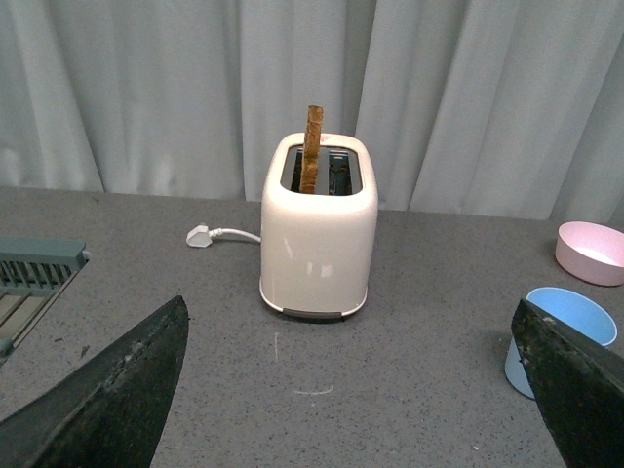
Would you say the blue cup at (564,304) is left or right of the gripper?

right

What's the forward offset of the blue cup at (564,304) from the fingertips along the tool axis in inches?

9.4

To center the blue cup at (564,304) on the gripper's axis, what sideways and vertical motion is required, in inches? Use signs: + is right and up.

[10.1, -7.7]

